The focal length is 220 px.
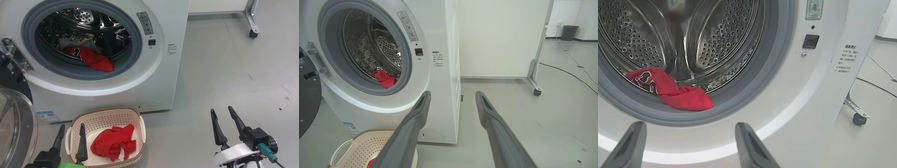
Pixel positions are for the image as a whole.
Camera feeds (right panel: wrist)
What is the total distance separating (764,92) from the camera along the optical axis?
393mm

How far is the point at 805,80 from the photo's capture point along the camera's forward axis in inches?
15.84

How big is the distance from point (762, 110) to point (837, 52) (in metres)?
0.14

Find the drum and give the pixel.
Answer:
(676, 23)

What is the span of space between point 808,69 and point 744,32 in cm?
12.2

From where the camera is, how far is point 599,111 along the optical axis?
1.036 feet

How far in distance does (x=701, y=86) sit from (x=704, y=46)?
0.243ft

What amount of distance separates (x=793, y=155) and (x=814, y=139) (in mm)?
50

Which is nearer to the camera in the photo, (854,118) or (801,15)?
(801,15)

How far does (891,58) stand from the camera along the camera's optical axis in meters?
2.44

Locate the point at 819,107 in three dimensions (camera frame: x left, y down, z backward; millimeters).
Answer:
(-122, 44, -418)

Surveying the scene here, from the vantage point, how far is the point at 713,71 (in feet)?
1.39

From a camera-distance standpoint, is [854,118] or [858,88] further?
[858,88]

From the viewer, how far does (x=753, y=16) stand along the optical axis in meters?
0.38

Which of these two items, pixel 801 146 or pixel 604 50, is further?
pixel 801 146

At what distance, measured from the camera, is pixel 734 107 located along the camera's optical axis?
14.99 inches

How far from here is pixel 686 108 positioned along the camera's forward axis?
383mm

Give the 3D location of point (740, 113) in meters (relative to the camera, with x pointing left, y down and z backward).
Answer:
(0.012, 0.054, -0.398)
